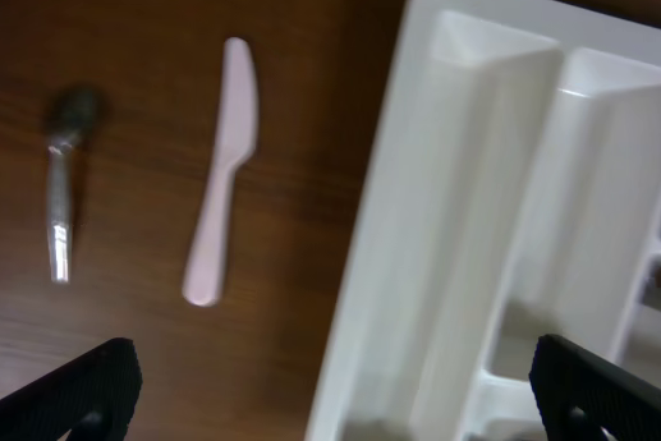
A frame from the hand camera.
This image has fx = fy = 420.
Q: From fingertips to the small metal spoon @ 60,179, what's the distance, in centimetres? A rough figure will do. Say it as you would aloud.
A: twenty-five centimetres
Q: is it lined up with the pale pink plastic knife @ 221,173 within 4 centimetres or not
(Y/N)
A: N
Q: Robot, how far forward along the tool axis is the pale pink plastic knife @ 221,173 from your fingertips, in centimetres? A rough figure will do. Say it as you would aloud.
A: nineteen centimetres
